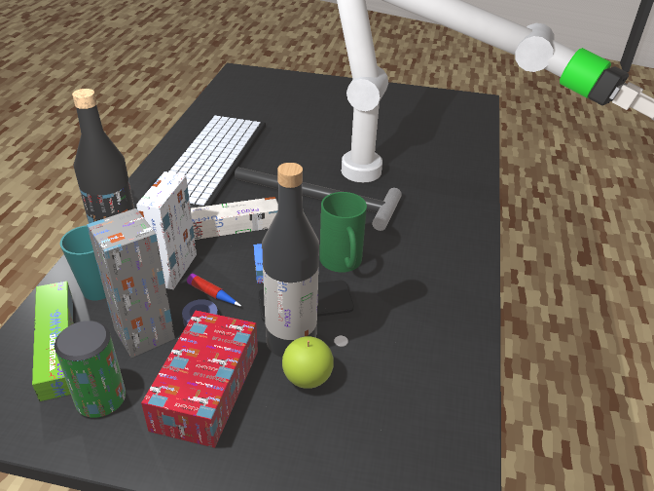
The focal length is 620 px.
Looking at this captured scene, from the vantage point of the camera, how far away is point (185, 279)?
1.04 m

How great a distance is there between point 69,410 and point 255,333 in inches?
10.45

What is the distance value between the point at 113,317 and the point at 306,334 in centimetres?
28.3

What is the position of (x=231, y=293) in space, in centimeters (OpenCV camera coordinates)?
(-15.6, 7.8, 101.3)

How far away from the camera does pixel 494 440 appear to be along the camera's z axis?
81.4 centimetres

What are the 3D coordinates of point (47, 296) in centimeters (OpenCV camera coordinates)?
(-42.4, 7.7, 94.1)

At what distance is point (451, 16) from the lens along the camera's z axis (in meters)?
1.08

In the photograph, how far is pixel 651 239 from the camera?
7.390 ft

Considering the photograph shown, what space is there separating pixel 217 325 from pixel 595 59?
0.77 meters

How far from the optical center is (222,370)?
812 mm

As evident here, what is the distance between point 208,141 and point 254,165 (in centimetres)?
12.3

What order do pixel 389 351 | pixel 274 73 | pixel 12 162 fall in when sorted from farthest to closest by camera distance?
1. pixel 12 162
2. pixel 274 73
3. pixel 389 351

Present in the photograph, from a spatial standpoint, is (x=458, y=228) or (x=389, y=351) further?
(x=458, y=228)

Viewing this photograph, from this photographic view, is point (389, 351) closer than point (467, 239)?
Yes

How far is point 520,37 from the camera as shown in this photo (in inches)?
43.00

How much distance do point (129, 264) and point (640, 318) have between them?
168.2cm

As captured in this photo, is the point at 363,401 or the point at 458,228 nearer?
the point at 363,401

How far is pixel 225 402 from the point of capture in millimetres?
801

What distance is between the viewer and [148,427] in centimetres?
80.1

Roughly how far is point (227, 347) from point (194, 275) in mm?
212

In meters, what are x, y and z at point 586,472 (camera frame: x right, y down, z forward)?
(0.631, 0.553, 1.517)

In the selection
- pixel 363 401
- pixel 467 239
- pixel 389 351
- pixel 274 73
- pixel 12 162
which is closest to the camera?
pixel 363 401

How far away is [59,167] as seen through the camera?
8.197 feet
